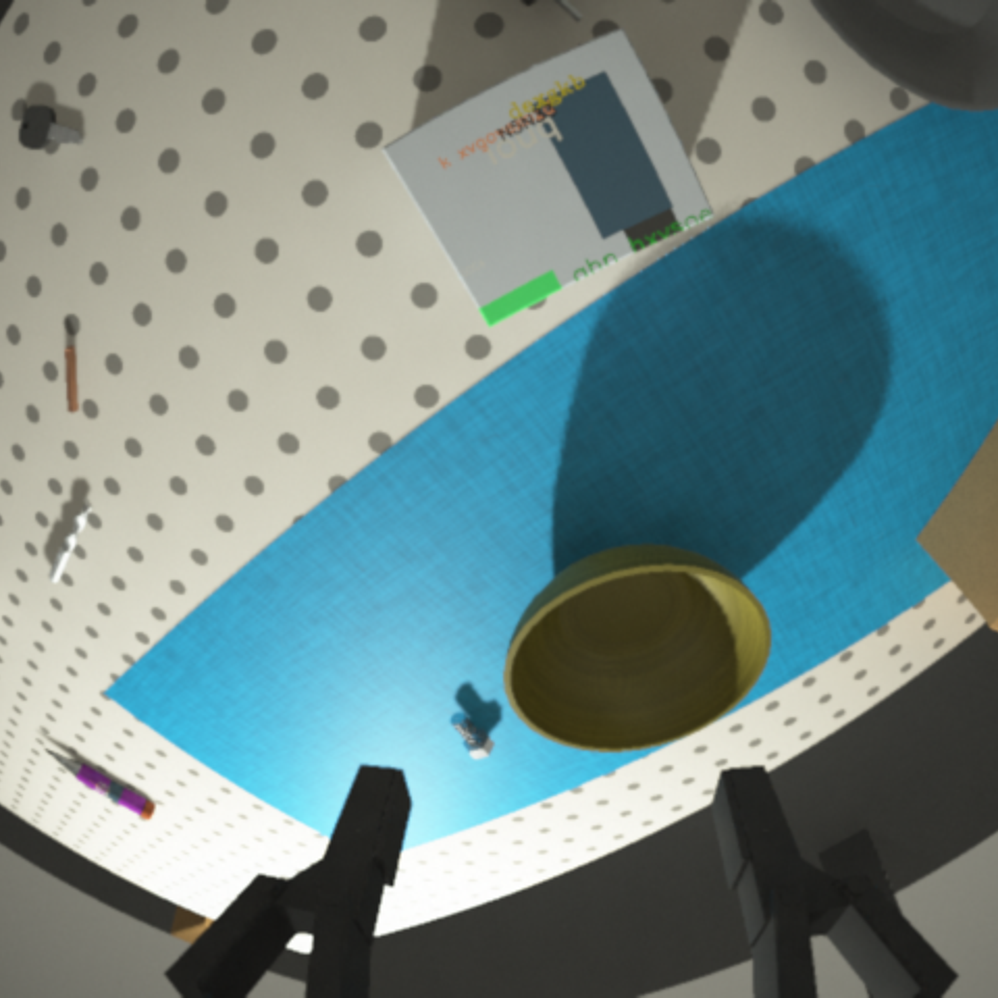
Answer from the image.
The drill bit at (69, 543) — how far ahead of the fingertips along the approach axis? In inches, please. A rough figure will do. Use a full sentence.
Along the gripper's pointing direction, the drill bit at (69, 543) lies ahead of the fingertips by 5 in.
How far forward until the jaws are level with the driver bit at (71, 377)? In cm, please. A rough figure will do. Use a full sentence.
The approach depth from the fingertips to the driver bit at (71, 377) is about 11 cm.
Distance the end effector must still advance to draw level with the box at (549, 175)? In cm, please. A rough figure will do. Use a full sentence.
For the fingertips to be even with the box at (549, 175), the arm must advance 8 cm.
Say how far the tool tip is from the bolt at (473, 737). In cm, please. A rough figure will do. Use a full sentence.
Measured from the fingertips, the bolt at (473, 737) is 21 cm away.
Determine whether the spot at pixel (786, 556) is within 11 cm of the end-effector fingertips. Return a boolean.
false
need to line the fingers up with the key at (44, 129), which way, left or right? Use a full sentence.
For alignment with the key at (44, 129), the direction of travel is left.
